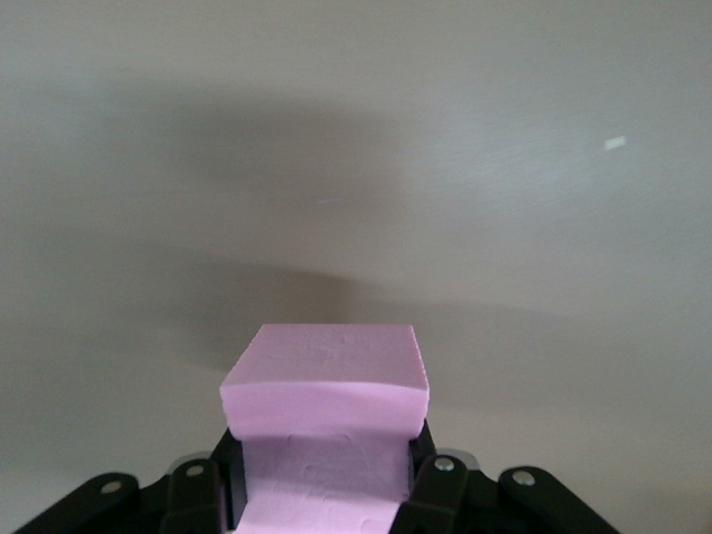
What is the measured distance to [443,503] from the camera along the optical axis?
3.65 inches

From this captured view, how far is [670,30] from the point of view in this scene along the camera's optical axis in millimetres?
199

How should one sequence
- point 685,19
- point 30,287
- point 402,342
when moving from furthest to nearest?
1. point 30,287
2. point 685,19
3. point 402,342

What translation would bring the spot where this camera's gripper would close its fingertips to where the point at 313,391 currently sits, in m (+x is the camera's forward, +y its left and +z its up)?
(-0.042, 0.002, 0.025)

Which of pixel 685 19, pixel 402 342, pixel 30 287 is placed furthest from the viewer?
pixel 30 287

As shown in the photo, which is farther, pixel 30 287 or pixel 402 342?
pixel 30 287

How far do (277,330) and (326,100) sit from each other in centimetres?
11.8

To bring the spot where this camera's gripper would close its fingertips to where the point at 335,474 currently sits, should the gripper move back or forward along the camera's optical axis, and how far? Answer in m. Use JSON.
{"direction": "back", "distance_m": 0.039}

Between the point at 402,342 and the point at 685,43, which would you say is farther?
the point at 685,43

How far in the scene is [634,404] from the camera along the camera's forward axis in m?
0.250

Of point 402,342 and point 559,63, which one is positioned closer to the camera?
point 402,342

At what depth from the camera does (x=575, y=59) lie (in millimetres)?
203

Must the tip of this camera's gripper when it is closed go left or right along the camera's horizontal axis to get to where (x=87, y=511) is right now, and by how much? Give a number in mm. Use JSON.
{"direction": "left", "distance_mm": 50}

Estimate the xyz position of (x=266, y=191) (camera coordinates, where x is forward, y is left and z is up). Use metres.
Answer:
(0.226, 0.048, 0.040)

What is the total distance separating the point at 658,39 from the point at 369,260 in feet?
0.566

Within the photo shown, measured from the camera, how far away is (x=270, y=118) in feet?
0.709

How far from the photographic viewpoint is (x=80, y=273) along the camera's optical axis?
0.795ft

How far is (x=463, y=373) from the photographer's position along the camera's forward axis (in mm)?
249

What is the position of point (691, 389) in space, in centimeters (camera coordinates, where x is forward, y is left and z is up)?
(24.6, -19.2, -7.0)

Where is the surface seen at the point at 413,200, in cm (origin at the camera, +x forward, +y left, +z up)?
(22.4, -2.8, 3.5)

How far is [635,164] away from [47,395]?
36.2 cm

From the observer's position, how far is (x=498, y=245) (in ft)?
0.750

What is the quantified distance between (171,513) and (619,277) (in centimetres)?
23.3

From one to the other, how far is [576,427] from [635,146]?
0.533 ft

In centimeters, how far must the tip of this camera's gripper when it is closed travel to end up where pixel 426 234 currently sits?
11.2

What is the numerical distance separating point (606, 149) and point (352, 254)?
139 millimetres

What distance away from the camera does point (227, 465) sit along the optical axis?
4.69 inches
